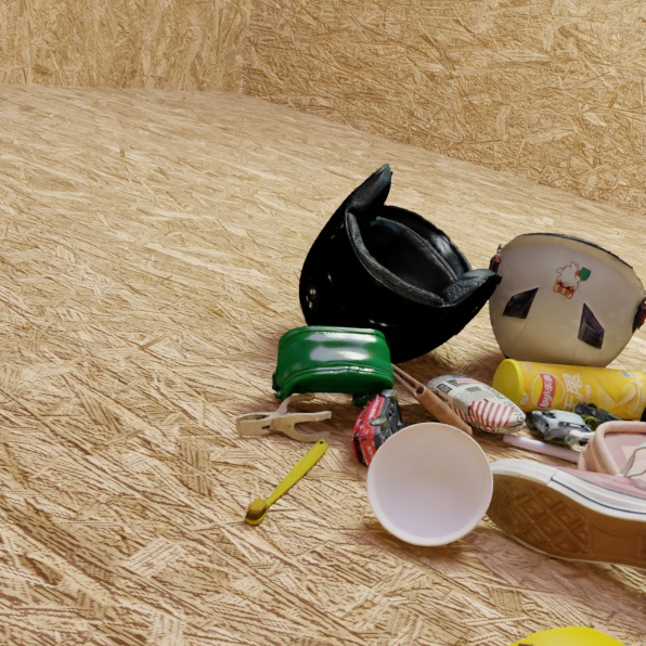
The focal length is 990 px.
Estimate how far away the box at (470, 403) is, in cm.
123.8
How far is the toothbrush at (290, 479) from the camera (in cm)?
98.7
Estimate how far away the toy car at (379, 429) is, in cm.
109.7
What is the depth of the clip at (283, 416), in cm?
109.9
